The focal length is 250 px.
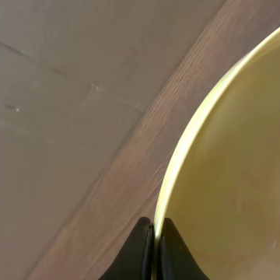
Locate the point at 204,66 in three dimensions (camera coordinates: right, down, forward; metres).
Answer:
(0.117, -0.134, 0.455)

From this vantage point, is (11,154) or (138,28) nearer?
(138,28)

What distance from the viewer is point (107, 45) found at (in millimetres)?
445

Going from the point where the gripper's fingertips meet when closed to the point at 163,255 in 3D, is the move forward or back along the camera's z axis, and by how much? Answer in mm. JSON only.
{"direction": "back", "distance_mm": 29}

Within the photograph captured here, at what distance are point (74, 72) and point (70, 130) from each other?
0.122 m

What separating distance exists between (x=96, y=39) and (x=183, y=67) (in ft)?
0.574

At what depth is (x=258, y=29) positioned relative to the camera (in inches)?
15.17

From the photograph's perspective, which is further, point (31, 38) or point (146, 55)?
point (146, 55)

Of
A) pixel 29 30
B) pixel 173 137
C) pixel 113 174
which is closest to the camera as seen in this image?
pixel 29 30

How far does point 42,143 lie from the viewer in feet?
1.705

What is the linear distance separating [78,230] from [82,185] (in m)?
0.114

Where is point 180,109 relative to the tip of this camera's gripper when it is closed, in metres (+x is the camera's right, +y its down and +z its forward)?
(0.071, -0.090, 0.377)

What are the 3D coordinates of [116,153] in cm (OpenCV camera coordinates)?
(-5.4, 3.2, 59.2)

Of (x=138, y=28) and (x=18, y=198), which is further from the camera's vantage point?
(x=18, y=198)

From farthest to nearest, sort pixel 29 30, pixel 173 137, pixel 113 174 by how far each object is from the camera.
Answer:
pixel 113 174
pixel 173 137
pixel 29 30

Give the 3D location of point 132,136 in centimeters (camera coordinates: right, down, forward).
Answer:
(-1.6, -0.8, 56.4)

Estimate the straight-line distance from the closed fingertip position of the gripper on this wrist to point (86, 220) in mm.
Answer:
560

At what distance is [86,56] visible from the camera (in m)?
0.445

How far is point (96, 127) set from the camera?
21.17 inches

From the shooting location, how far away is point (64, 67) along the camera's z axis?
44.4cm

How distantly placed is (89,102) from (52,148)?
128 millimetres

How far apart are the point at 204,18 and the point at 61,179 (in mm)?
455

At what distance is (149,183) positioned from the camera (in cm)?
48.0

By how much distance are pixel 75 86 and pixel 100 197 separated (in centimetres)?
26.6

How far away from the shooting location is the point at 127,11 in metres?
0.421

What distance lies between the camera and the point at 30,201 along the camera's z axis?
0.601 metres

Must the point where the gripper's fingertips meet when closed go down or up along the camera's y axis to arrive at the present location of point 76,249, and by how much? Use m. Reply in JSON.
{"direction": "down", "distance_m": 0.228}
